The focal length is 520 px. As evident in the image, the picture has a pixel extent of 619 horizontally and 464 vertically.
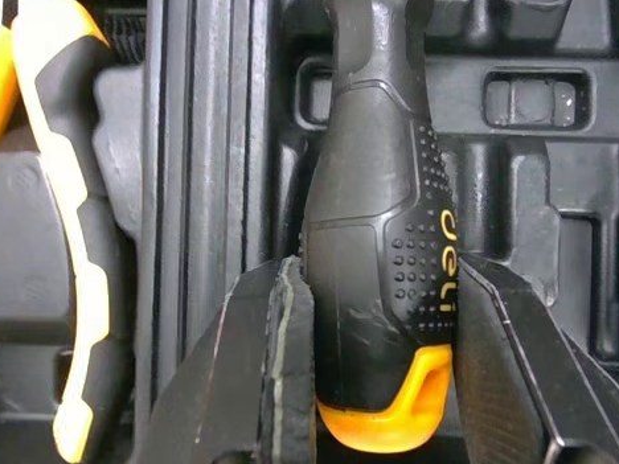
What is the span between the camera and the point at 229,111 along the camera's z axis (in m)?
0.104

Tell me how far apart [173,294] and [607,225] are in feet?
0.313

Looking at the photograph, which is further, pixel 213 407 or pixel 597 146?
pixel 597 146

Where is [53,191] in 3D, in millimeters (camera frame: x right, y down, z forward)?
(-53, -8, 110)

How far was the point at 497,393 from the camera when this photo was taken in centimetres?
6.5

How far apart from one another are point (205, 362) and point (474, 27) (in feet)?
0.300

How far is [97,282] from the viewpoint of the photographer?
4.21 inches

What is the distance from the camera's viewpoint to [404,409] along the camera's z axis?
0.079m

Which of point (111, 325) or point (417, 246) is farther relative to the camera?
point (111, 325)

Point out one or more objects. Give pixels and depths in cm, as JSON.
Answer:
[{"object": "orange butt", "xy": [397, 421], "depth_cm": 8.0}]

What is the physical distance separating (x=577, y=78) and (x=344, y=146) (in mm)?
68

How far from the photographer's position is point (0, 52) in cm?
11.3

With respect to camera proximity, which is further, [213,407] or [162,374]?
[162,374]

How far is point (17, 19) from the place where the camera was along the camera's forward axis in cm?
11.1

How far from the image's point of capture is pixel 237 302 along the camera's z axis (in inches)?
2.89

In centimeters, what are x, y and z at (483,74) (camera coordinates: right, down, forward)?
(4.0, -3.6, 11.8)

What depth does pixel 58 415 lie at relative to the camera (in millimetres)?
109
